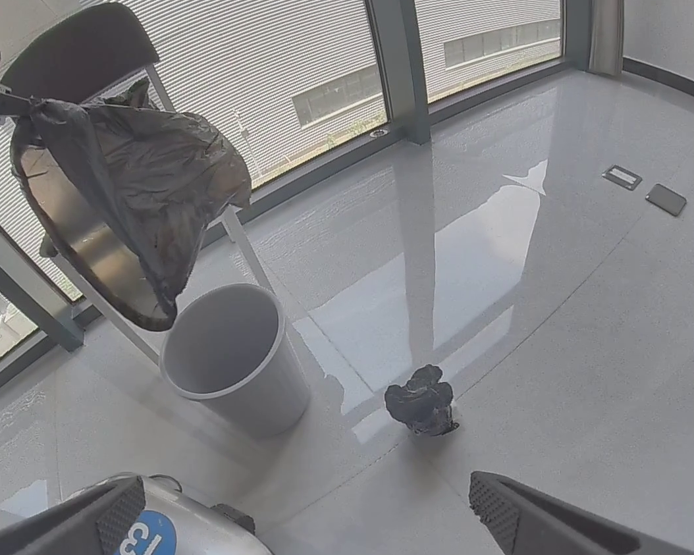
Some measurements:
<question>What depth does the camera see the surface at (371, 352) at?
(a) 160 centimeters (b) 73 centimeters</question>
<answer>(b) 73 centimeters</answer>
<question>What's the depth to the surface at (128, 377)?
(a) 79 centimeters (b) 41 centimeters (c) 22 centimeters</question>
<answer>(a) 79 centimeters</answer>
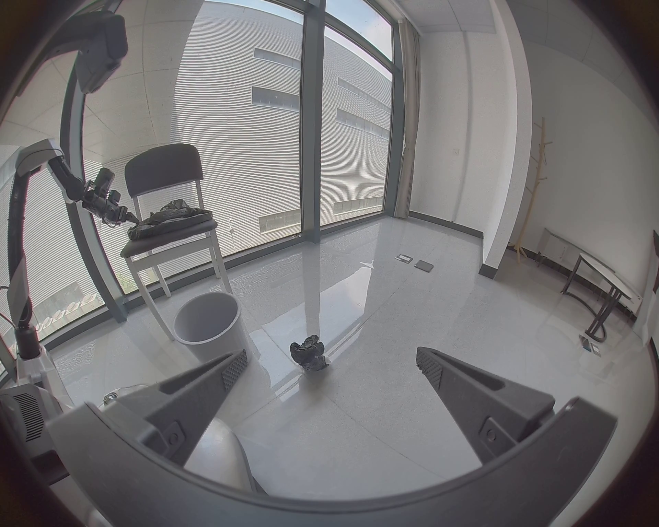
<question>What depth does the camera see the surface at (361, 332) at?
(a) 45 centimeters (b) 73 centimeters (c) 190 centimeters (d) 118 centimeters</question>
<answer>(b) 73 centimeters</answer>
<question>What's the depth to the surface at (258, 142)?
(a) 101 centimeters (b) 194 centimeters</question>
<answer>(a) 101 centimeters</answer>
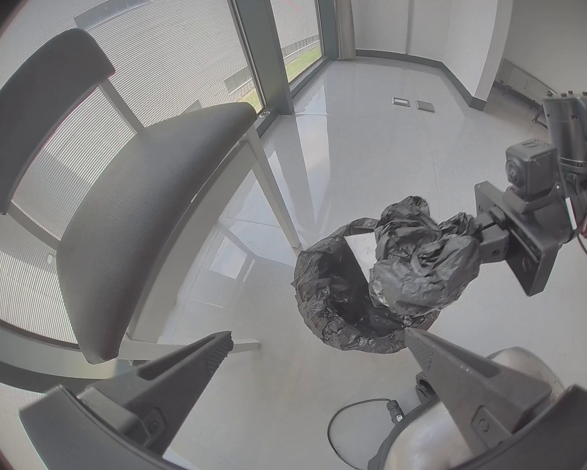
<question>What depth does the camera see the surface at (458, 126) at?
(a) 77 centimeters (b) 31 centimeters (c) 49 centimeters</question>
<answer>(a) 77 centimeters</answer>
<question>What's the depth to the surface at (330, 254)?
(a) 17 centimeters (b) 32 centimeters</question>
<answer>(b) 32 centimeters</answer>
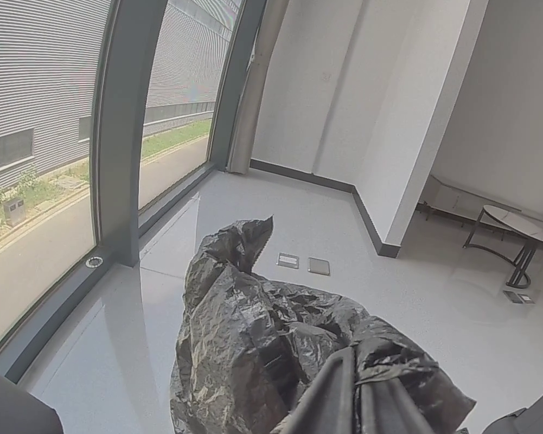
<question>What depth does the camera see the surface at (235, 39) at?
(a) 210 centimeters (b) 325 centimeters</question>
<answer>(a) 210 centimeters</answer>
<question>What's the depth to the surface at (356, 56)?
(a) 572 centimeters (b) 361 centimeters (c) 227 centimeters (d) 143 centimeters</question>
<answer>(c) 227 centimeters</answer>
